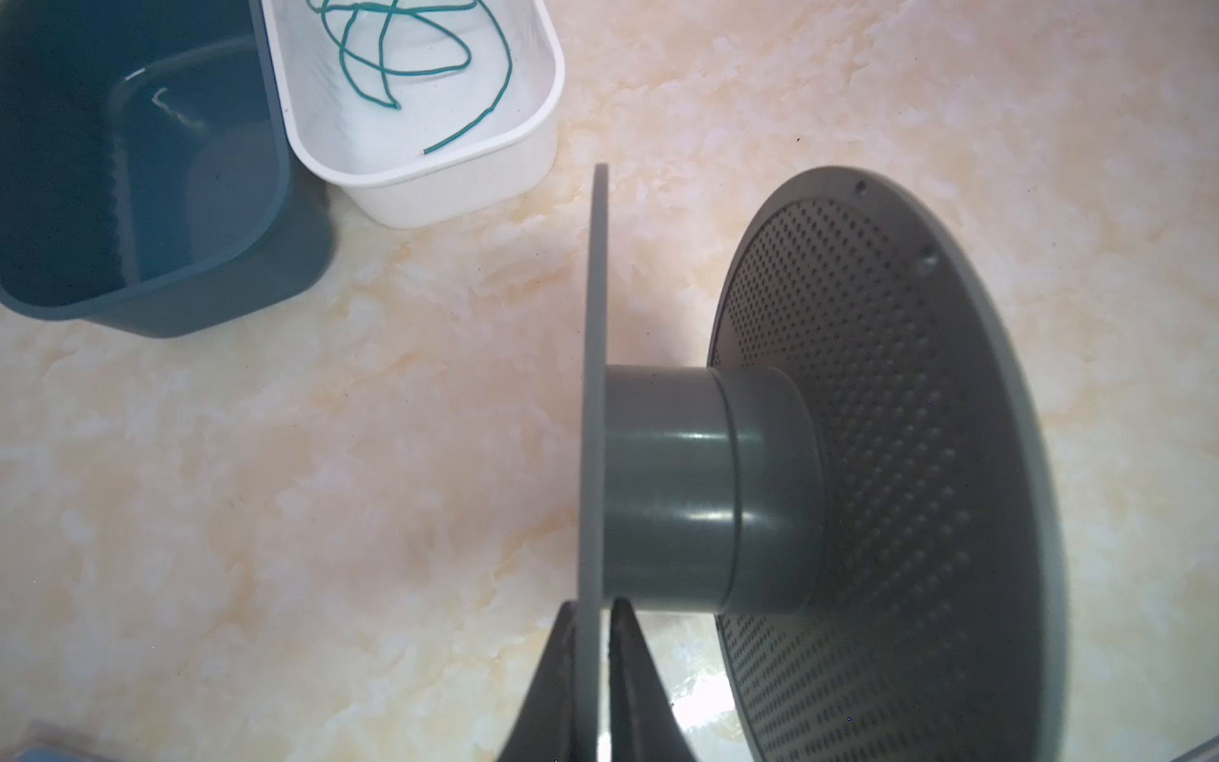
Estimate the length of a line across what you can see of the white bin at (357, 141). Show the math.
Physical span: about 15.4 cm
Edge pixels: (283, 113), (553, 113)
Span in the image = 553 - 283 = 270 px
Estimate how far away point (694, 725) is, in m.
0.23
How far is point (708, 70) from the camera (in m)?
0.33
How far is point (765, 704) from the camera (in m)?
0.14
